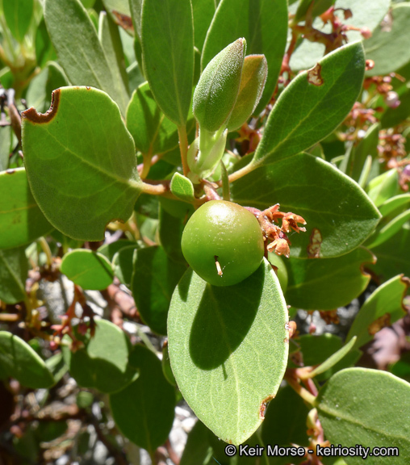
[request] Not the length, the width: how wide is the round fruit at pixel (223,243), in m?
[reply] Maybe 0.010 m.
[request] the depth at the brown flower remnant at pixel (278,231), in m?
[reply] The brown flower remnant at pixel (278,231) sits about 0.084 m away.
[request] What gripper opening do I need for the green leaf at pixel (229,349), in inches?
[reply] I'd put it at 0.6 in.
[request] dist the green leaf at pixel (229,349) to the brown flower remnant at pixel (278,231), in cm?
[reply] approx 1.6 cm
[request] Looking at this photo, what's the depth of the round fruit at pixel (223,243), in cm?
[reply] Roughly 7.8 cm.
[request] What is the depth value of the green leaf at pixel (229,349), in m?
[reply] Around 0.083 m.
